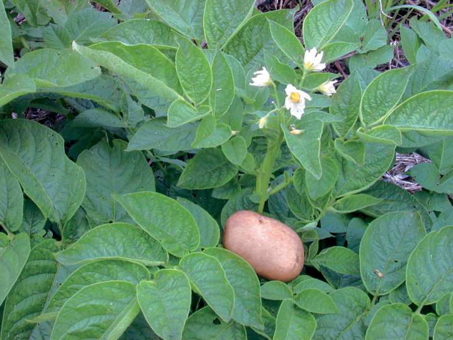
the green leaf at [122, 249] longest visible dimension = 0.098 m.
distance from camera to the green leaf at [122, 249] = 0.753 m.
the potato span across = 0.055 m.
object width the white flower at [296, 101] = 0.034 m.
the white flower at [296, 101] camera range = 0.747 m.
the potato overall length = 0.092 m.
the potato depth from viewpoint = 0.815 m.
